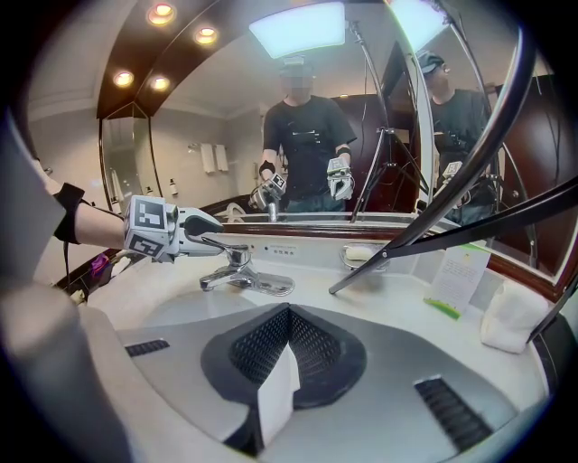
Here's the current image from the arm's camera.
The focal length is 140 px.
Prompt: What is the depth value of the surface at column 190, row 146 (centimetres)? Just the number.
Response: 119.7

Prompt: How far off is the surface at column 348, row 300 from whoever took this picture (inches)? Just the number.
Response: 10.4

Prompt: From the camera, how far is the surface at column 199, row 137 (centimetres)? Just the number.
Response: 127.0

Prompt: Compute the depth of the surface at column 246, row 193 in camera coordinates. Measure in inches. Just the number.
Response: 78.2

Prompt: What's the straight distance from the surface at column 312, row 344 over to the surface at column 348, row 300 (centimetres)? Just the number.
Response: 22.5

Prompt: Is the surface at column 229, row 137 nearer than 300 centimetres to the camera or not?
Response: Yes.

